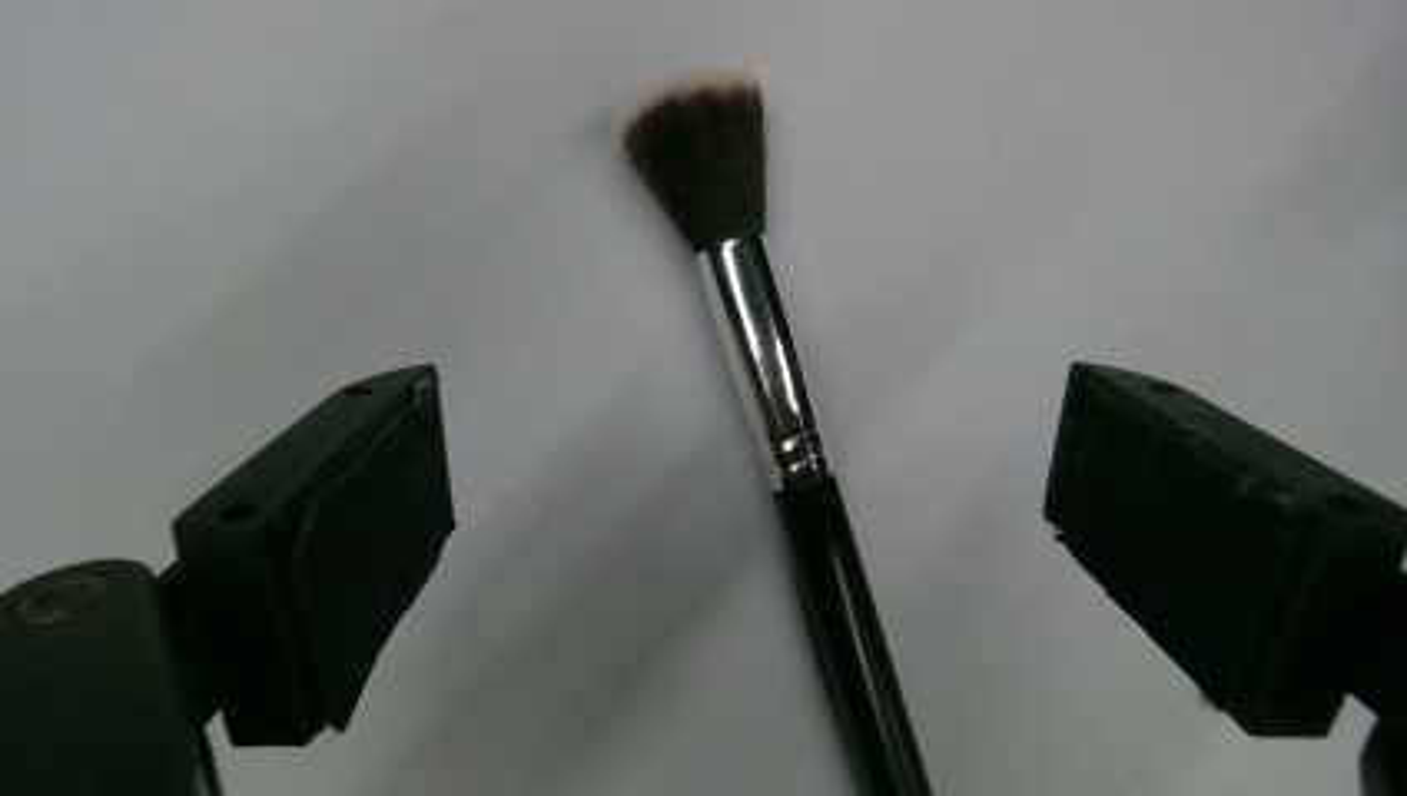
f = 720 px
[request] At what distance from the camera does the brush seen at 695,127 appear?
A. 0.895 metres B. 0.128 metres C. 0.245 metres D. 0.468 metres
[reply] B.
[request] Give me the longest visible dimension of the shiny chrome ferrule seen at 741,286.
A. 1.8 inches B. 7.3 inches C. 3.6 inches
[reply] A.
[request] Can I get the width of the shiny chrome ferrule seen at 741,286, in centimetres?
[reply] 1.2 centimetres
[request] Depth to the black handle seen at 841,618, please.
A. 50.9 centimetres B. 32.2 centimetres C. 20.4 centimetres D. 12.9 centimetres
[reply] D.
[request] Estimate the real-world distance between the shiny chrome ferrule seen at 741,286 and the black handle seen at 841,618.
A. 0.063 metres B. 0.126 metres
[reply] A.
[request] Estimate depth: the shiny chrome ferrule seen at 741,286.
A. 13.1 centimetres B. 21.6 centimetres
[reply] A.
